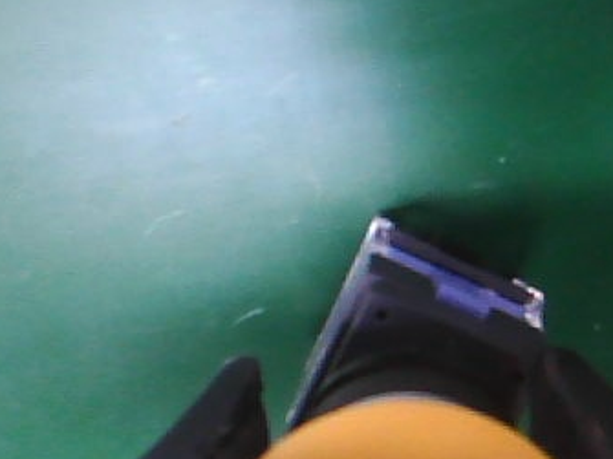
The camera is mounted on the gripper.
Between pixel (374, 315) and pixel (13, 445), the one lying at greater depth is pixel (13, 445).
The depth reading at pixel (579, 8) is 14.6 cm.
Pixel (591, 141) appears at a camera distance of 15.2 cm.
